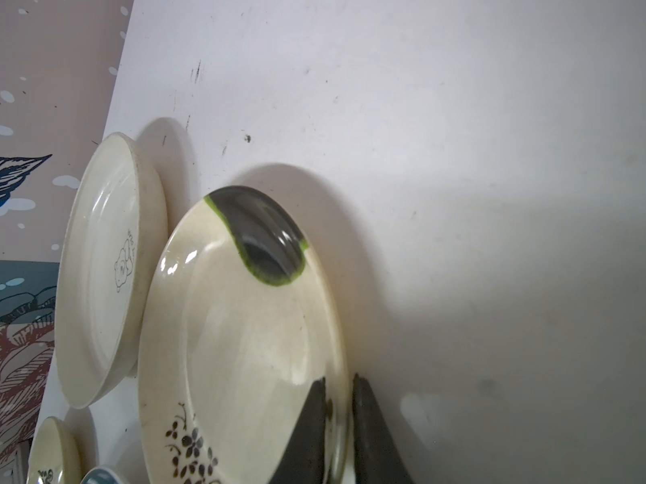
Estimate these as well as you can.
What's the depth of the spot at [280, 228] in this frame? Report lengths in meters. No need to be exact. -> 0.11m.
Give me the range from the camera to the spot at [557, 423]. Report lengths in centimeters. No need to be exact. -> 6cm.
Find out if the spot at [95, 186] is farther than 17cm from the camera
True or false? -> True.
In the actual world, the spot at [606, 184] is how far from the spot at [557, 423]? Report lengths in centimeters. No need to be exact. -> 6cm.
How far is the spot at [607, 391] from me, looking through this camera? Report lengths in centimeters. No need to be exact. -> 6cm.
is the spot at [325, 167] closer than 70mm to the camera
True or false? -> False.
